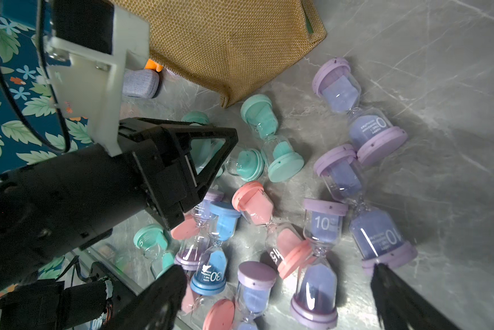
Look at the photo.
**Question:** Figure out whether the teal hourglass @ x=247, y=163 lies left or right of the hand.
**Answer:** left

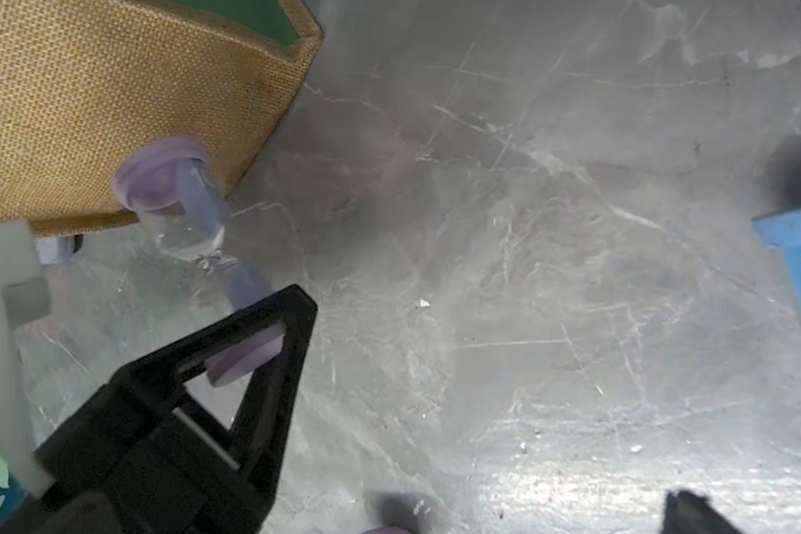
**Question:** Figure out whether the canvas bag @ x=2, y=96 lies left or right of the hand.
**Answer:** left

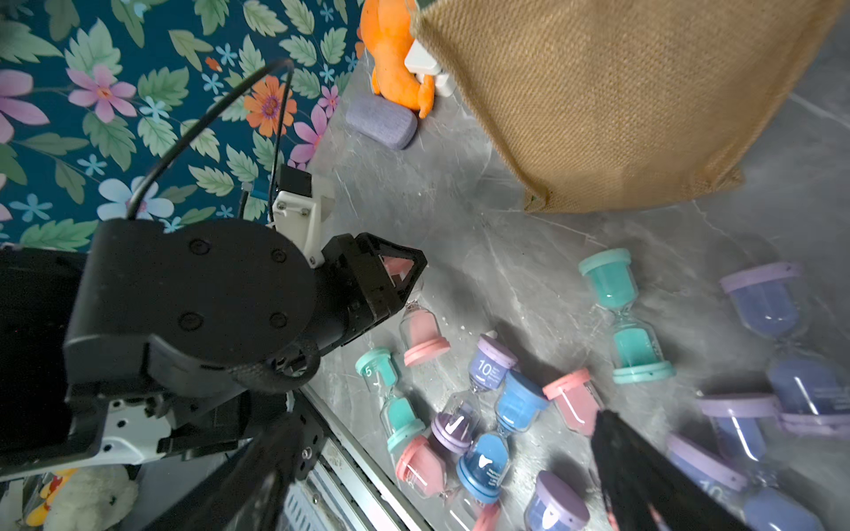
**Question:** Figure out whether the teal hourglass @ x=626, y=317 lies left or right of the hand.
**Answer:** right

